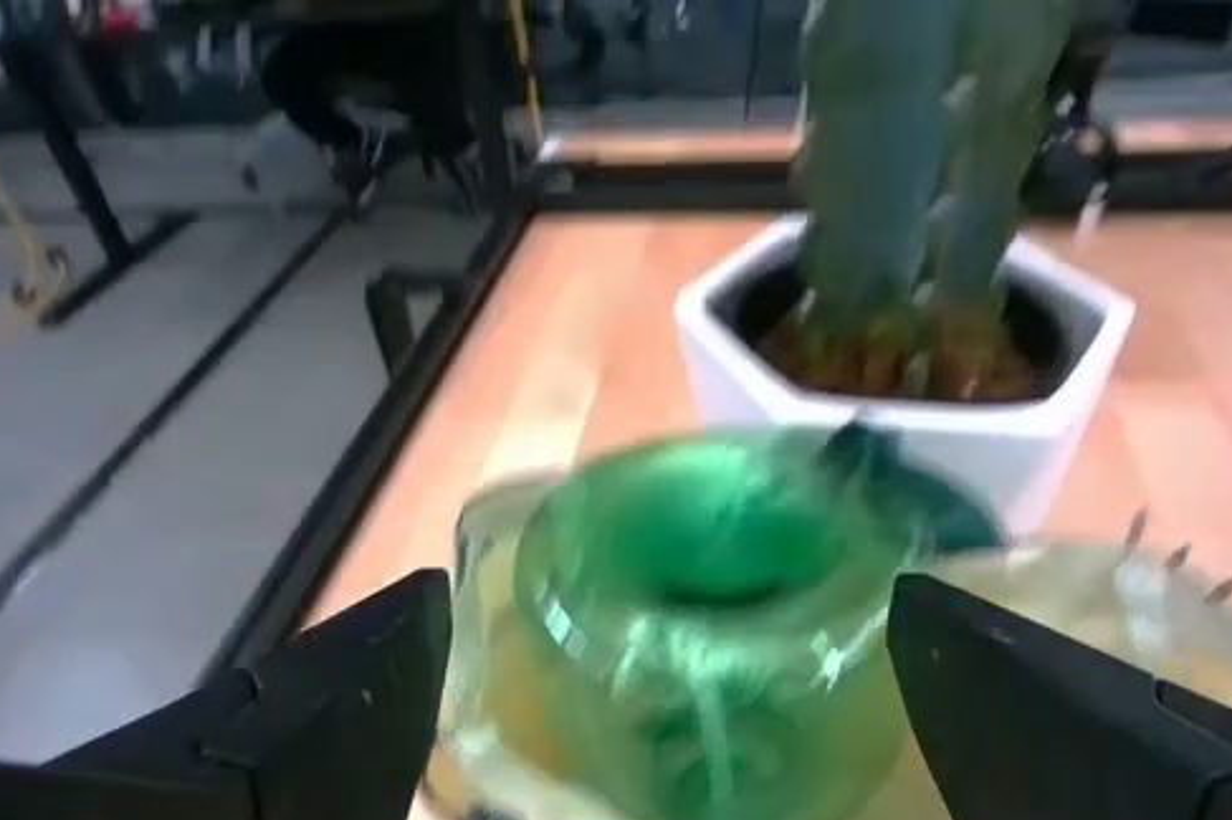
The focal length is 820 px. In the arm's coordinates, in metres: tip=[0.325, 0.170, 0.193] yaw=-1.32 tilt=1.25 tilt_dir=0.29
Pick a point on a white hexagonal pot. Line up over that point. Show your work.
White hexagonal pot: pixel (1003, 446)
Going straight down, the gripper lands: below the image
Offset right in the image ≈ 0.099 m
Offset up in the image ≈ 0.110 m
Image right, in the arm's axes = (cos(yaw), sin(yaw)) = (cos(-1.32), sin(-1.32)) = (0.248, -0.969)
Image up, in the arm's axes = (-sin(yaw), cos(yaw)) = (0.969, 0.248)
Move = offset right × image right + offset up × image up = 0.099 × (0.248, -0.969) + 0.110 × (0.969, 0.248) = (0.131, -0.069) m
Goal = tip + move = (0.325, 0.170) + (0.131, -0.069) = (0.456, 0.101) m
Length of the move = √(0.131² + (-0.069)²) = 0.148 m
Already lined up (within 0.02 m)? 0.148 ≥ 0.02, so no
